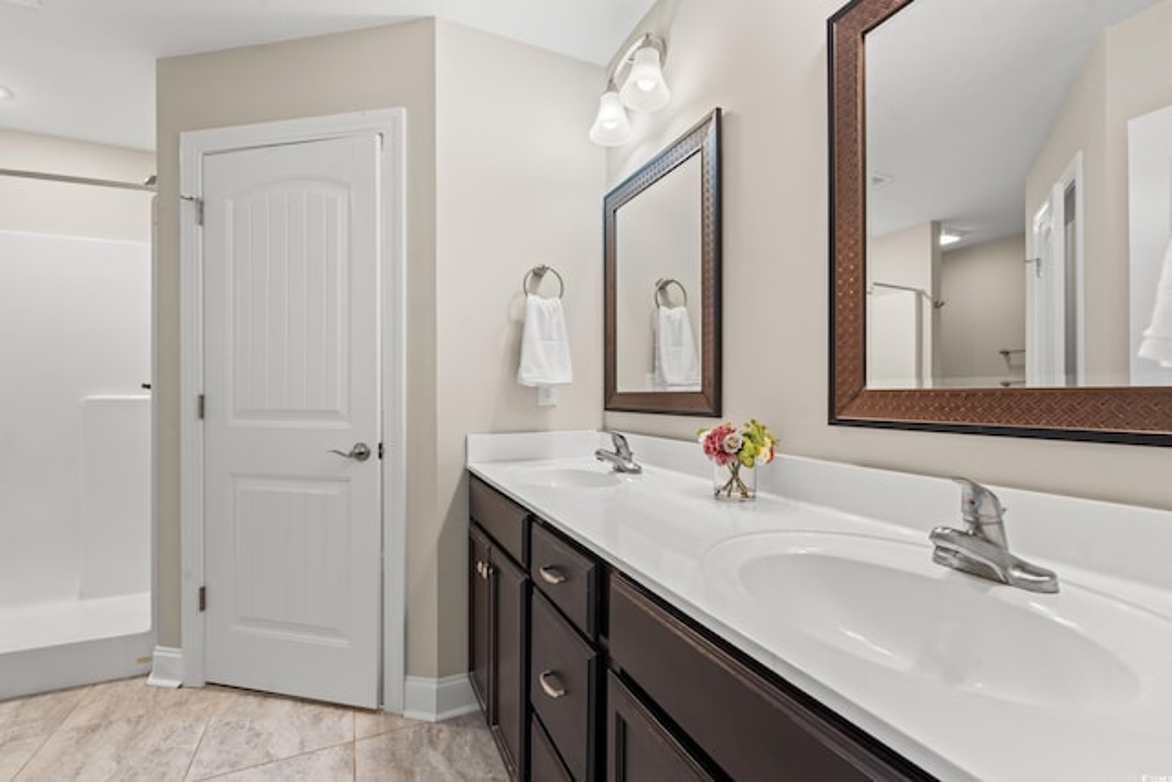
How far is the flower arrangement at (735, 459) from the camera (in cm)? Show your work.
Edges: (747, 420), (747, 499)
Real size ≈ 18.4 cm
Size in pixels = 499 - 420 = 79 px
Focal length ≈ 560 px
Distance = focal length × real size / size in pixels = 560 × 18.4 / 79 = 130.4 cm
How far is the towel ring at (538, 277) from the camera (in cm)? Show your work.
Edges: (522, 282), (564, 282)
Real size ≈ 15.8 cm
Size in pixels = 564 - 522 = 42 px
Distance = focal length × real size / size in pixels = 560 × 15.8 / 42 = 210.7 cm
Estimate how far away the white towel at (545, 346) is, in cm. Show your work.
Edges: (538, 294), (538, 387)
Real size ≈ 33.5 cm
Size in pixels = 387 - 294 = 93 px
Distance = focal length × real size / size in pixels = 560 × 33.5 / 93 = 201.7 cm
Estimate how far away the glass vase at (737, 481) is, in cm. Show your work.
Edges: (714, 482), (756, 482)
Real size ≈ 10.1 cm
Size in pixels = 756 - 714 = 42 px
Distance = focal length × real size / size in pixels = 560 × 10.1 / 42 = 134.7 cm
